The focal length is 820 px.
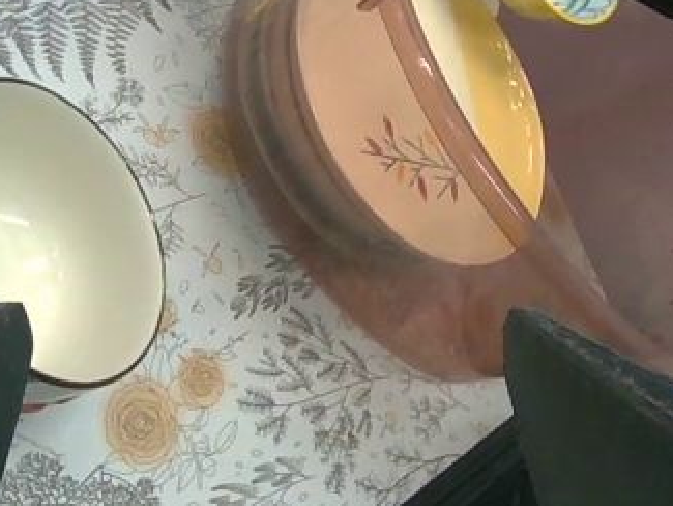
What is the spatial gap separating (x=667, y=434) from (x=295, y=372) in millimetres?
370

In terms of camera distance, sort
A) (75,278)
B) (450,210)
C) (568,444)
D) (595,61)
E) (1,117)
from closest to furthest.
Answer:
(568,444)
(1,117)
(75,278)
(450,210)
(595,61)

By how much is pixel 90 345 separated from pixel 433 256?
8.42 inches

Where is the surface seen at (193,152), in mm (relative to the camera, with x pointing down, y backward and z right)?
(-56, -451, -81)

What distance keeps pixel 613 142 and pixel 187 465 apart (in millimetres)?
445

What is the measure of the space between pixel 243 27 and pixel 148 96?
2.73 inches

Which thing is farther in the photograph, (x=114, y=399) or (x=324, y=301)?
(x=324, y=301)

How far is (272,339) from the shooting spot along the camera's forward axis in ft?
1.476

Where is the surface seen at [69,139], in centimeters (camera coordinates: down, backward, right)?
(-4.5, -31.3, -10.6)

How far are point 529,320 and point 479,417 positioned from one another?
1.424 feet

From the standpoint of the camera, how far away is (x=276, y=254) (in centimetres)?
47.2

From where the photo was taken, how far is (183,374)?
1.318 feet

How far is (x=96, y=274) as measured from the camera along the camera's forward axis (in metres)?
0.316

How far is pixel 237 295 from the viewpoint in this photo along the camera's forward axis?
0.442 meters

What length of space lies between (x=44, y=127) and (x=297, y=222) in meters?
0.200

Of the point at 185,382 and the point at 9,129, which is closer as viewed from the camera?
the point at 9,129

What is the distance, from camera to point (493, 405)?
0.575 metres

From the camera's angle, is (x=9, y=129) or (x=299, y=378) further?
(x=299, y=378)

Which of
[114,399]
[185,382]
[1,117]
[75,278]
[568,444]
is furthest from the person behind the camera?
[185,382]

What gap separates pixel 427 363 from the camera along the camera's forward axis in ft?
1.697

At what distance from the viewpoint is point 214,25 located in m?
0.495

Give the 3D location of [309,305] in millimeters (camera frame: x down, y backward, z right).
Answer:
(31, -479, -16)

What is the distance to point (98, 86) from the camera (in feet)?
1.371
